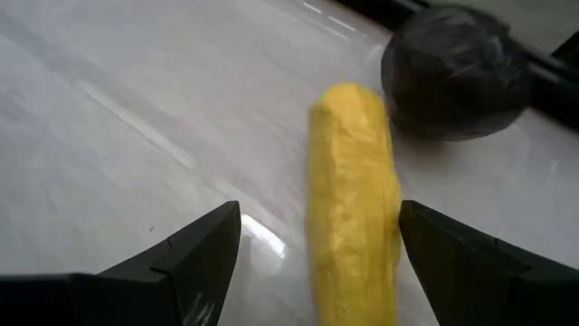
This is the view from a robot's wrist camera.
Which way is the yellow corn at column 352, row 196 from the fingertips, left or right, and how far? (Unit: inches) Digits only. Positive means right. 0.5
